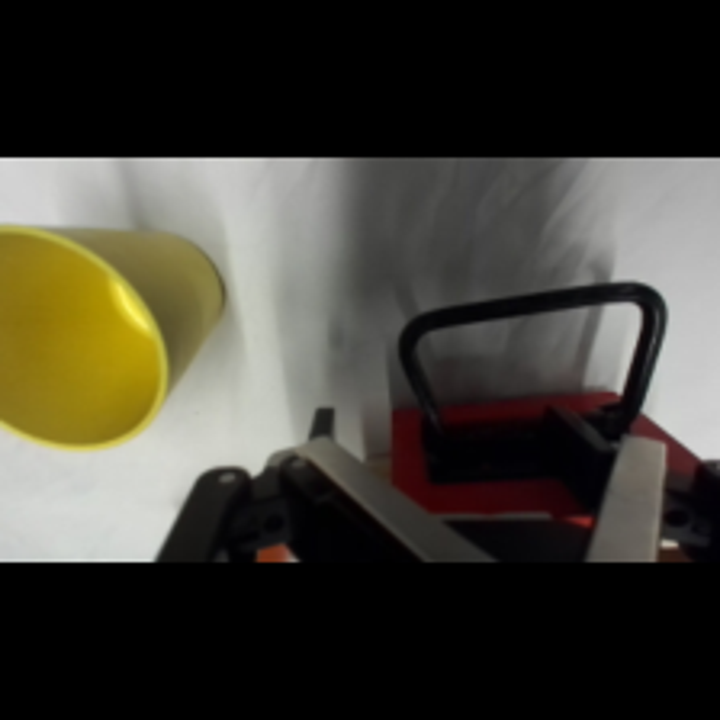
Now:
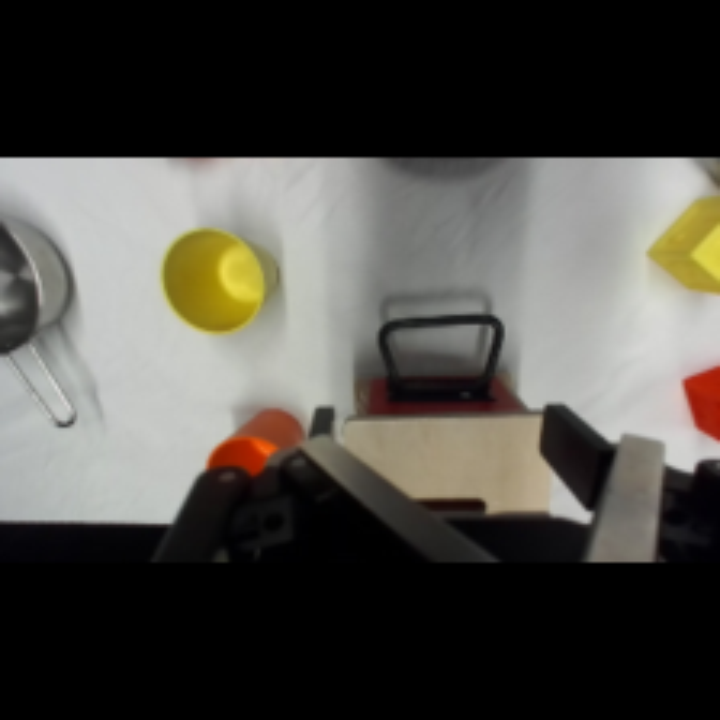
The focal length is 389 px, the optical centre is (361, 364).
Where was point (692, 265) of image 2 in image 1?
out of view
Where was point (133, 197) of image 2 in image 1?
out of view
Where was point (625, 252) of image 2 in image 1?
out of view
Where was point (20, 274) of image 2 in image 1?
out of view
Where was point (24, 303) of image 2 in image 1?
out of view
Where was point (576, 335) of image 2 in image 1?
out of view
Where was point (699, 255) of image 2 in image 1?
out of view
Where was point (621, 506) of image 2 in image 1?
on the gripper
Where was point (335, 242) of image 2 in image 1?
[323, 225]
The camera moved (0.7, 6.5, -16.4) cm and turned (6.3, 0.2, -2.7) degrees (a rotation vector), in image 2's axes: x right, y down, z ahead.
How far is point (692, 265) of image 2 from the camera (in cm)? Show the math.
In image 1: out of view, so can't triangulate
Depth by eye ≈ 31.3 cm
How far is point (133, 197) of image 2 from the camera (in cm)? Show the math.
In image 1: out of view, so can't triangulate
Depth by eye ≈ 35.8 cm
